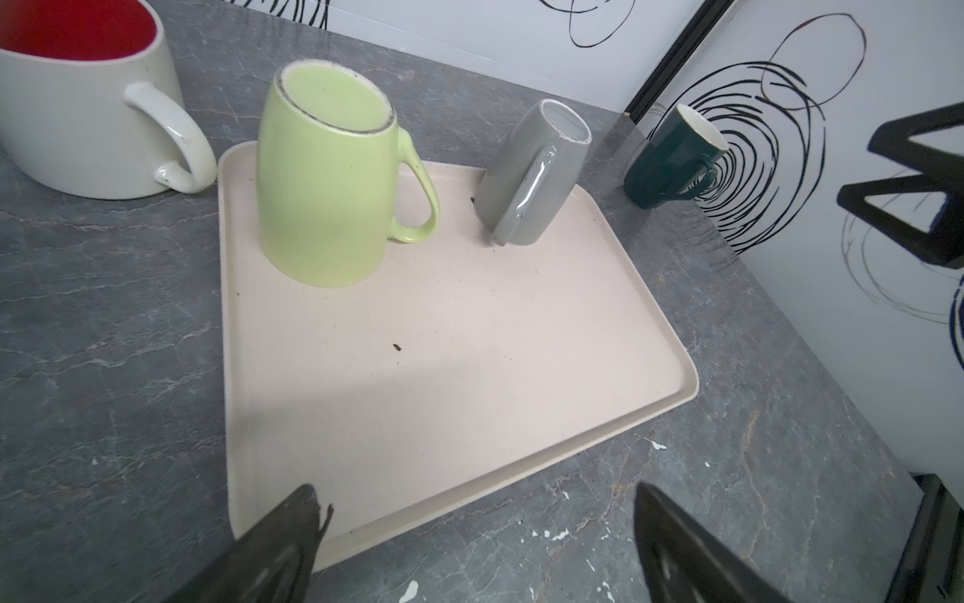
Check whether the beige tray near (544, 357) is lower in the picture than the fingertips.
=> No.
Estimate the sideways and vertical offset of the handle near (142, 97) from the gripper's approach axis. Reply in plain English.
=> It's 16.9 cm left and 9.9 cm up.
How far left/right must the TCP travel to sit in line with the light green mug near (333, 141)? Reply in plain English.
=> My estimate is 7.0 cm left.
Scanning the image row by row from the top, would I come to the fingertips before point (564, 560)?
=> Yes.
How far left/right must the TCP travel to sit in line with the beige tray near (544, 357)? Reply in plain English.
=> My estimate is 5.4 cm right.
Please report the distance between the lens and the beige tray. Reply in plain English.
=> Around 28.2 cm.
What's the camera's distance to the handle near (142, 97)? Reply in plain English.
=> Approximately 16.9 cm.
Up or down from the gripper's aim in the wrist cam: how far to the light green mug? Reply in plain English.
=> 8.1 cm up relative to the gripper axis.
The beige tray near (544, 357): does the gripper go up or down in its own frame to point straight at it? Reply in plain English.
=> You'd move down.
